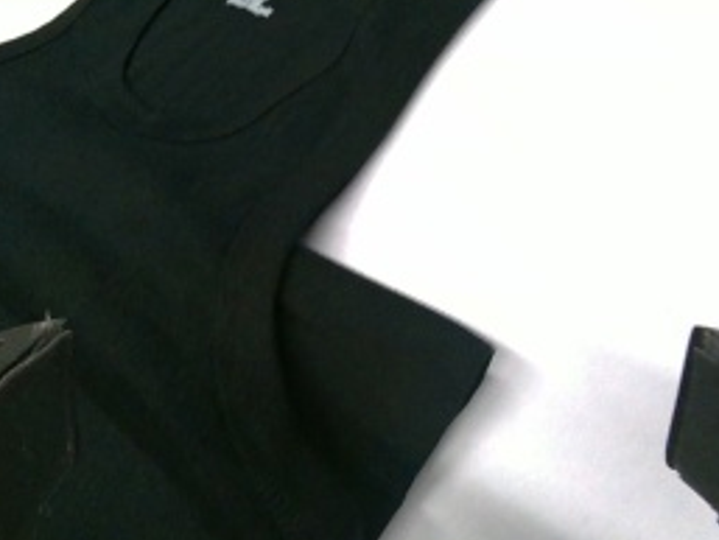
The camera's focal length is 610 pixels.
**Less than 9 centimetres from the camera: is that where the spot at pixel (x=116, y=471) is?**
No.

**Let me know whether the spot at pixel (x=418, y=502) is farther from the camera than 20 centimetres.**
No.

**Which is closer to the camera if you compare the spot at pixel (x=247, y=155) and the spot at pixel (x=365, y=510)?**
The spot at pixel (x=365, y=510).

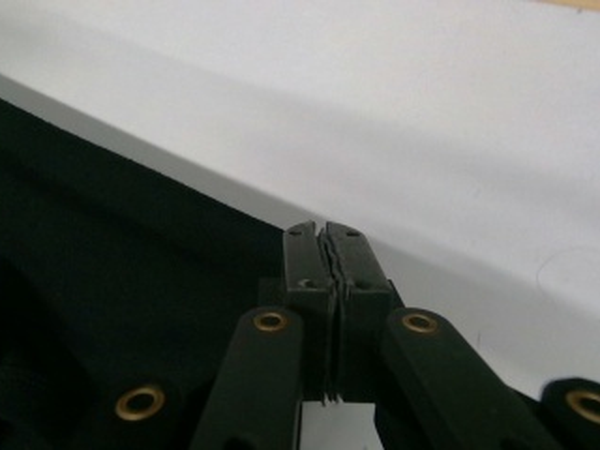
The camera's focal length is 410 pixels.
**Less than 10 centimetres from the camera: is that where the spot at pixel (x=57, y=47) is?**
No.

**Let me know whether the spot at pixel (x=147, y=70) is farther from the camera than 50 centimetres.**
No.

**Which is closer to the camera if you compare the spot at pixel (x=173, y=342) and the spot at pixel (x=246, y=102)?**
The spot at pixel (x=173, y=342).

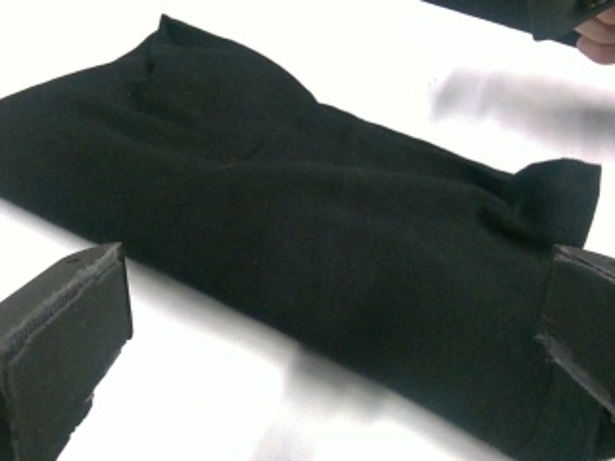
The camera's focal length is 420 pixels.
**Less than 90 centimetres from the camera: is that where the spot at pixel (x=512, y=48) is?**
Yes.

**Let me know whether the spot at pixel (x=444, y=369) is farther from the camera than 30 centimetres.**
No.

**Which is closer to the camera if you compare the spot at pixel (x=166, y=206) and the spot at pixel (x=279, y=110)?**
The spot at pixel (x=166, y=206).

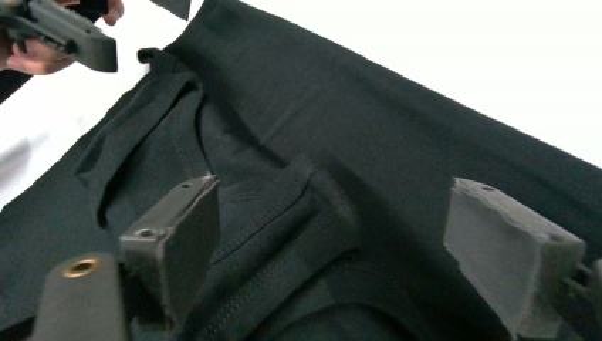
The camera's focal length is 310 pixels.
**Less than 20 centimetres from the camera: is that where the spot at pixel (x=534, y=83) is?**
Yes.

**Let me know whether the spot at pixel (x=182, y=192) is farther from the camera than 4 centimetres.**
Yes.

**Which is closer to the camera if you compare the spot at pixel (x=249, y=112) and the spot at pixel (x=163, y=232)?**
The spot at pixel (x=163, y=232).

